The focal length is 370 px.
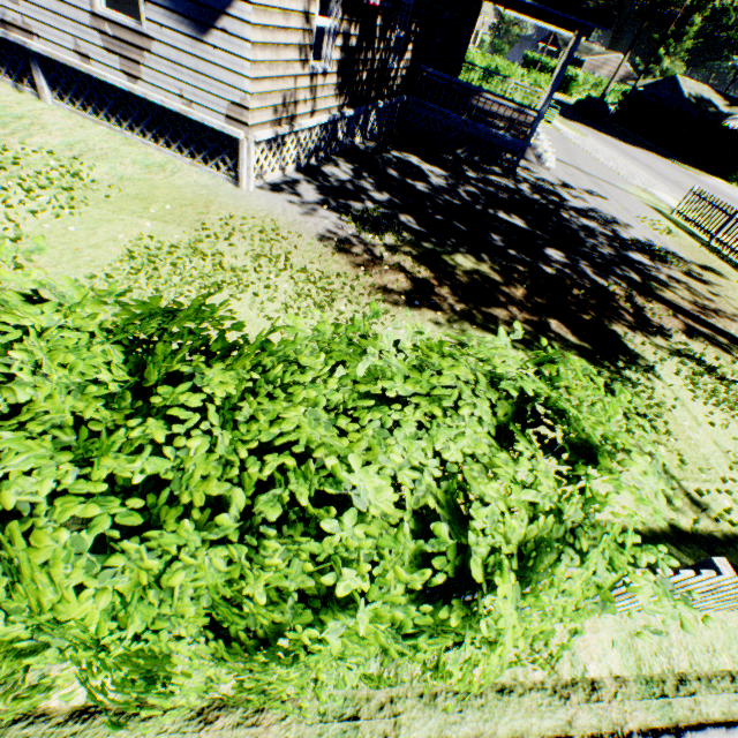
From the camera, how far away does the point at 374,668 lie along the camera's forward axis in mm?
2814

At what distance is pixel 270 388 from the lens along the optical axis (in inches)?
70.9

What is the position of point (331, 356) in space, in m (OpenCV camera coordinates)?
(-0.23, -0.07, 2.22)

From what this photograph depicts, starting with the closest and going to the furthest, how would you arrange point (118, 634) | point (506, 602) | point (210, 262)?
point (506, 602)
point (118, 634)
point (210, 262)

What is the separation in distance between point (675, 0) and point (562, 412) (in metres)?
84.0

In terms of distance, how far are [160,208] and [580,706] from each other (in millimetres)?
8357

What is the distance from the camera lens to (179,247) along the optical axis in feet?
18.7

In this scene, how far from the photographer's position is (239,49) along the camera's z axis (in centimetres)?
608

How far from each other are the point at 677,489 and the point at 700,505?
0.99 ft

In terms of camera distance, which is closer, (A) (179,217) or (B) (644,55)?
(A) (179,217)

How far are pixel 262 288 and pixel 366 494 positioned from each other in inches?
188

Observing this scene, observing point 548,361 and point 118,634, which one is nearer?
point 118,634

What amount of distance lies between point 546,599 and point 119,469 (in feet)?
5.41

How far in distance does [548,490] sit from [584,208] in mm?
15206

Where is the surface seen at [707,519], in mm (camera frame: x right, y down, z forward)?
(4317, 1920, 4707)

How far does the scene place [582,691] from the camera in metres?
3.01

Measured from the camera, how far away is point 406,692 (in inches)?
108

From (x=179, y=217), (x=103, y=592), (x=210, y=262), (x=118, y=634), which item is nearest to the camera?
(x=103, y=592)

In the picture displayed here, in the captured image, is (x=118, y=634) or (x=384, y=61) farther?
(x=384, y=61)

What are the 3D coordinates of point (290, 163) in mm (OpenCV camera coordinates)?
(-1881, -4903, 8789)

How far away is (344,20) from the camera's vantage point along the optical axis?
8094 mm

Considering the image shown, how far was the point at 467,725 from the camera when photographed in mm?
2639

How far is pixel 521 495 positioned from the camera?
164 centimetres
